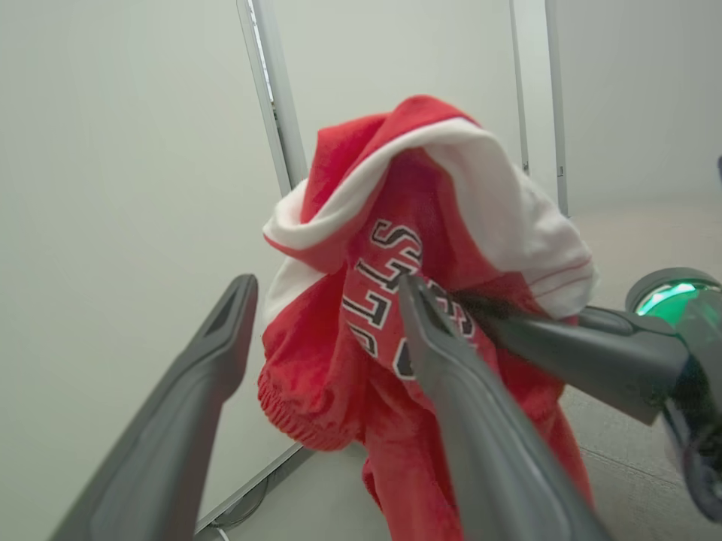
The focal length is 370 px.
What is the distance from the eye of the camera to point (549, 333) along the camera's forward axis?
0.425ft

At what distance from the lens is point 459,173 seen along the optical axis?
0.101 m

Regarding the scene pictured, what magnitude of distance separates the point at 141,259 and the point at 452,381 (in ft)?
1.995

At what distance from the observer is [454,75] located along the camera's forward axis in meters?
1.074

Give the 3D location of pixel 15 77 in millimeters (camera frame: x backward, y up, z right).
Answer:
(-422, 250, -446)

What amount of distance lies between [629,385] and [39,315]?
0.635 m

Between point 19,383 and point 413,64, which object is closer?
point 19,383

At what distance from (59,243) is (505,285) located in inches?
23.11

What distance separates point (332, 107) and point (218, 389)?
0.804m

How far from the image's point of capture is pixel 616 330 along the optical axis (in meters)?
0.129

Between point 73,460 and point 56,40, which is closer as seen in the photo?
point 56,40

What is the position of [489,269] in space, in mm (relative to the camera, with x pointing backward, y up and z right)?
(-118, 0, 40)

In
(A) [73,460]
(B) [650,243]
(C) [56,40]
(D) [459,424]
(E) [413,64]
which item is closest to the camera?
(D) [459,424]

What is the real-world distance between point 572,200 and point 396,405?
1.376 m

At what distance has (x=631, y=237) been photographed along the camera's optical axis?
2.578ft

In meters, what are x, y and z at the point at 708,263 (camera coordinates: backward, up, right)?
(-0.603, 0.012, 0.563)

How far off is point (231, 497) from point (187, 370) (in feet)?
2.663

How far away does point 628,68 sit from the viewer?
1.017 m

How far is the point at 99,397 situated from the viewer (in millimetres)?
534

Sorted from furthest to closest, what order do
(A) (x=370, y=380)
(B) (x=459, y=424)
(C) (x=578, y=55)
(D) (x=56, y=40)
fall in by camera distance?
(C) (x=578, y=55) → (D) (x=56, y=40) → (A) (x=370, y=380) → (B) (x=459, y=424)

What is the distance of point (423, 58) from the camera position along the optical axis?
96.9cm

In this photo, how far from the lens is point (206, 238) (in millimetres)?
627
